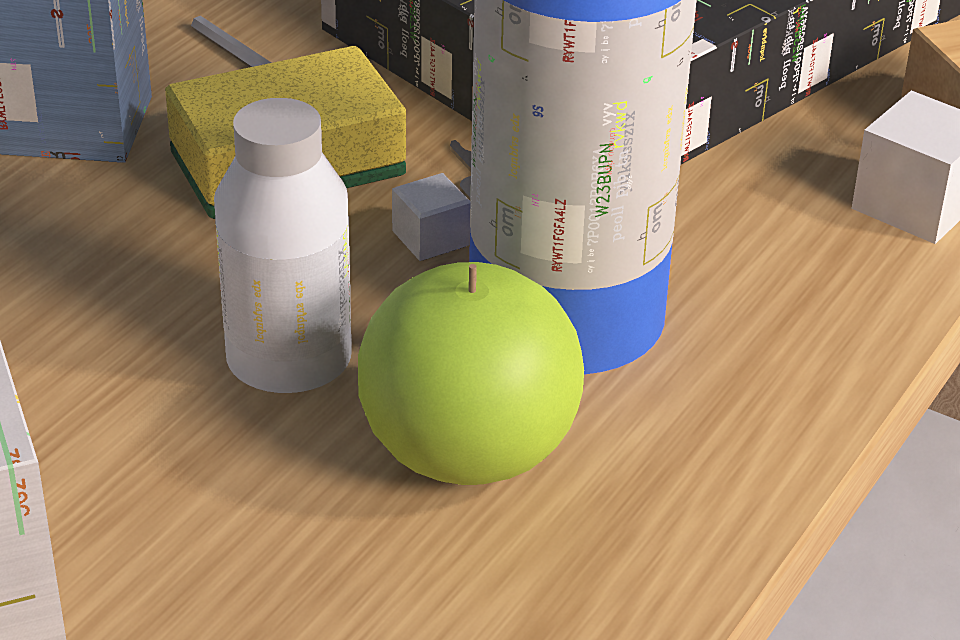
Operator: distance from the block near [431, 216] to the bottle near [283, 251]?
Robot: Approximately 10.6 cm.
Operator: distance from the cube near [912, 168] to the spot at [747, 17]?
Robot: Approximately 10.2 cm.
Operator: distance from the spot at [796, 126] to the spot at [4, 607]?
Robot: Approximately 43.0 cm.
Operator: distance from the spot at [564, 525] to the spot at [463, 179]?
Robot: Approximately 20.6 cm.
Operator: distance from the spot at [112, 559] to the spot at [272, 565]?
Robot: Approximately 5.3 cm.
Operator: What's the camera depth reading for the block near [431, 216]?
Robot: Looks like 78.9 cm.
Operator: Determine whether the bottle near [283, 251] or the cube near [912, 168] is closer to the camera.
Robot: The bottle sits closer.
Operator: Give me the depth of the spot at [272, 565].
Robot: Depth: 66.9 cm.
